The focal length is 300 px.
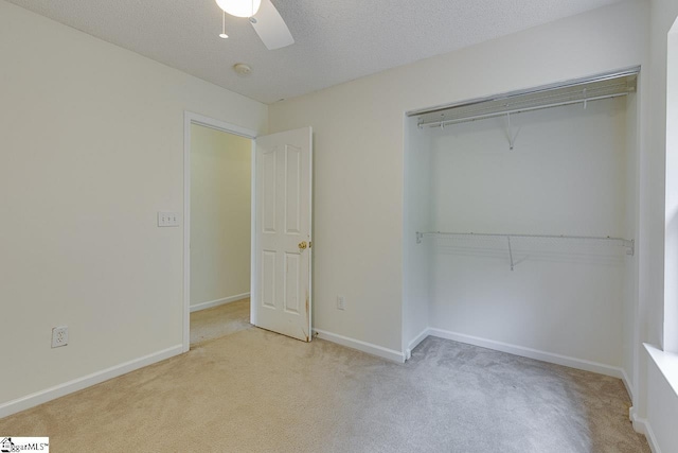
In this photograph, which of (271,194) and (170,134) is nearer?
(170,134)

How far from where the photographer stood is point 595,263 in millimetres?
2332

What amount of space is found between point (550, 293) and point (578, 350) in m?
0.47

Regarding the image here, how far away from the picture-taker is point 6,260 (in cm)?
181

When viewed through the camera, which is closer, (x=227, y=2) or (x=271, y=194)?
(x=227, y=2)

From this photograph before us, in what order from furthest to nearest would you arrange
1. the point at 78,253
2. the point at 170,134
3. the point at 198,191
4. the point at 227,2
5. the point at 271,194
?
the point at 198,191
the point at 271,194
the point at 170,134
the point at 78,253
the point at 227,2

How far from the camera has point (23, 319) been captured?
6.14ft

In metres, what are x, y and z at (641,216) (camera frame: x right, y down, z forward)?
(1.69, -0.05, 1.69)

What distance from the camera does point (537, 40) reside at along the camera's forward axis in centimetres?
201

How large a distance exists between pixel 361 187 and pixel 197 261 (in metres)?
2.57

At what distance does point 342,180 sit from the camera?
2881mm

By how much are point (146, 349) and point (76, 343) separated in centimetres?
48

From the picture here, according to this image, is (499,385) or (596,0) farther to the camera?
(499,385)

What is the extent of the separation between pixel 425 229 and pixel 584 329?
1.47m

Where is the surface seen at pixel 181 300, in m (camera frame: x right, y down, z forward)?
(-1.40, 0.66, 2.68)

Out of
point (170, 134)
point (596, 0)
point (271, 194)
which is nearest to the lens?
point (596, 0)

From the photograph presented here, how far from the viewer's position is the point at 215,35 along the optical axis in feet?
7.02

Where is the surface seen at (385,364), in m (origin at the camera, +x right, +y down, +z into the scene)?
(0.38, 1.13, 2.48)

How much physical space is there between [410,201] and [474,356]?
146 centimetres

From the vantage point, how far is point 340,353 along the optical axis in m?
2.68

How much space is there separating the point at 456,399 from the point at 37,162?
3105 mm

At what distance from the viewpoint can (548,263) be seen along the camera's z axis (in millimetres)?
2529

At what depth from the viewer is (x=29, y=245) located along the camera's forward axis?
1.89m
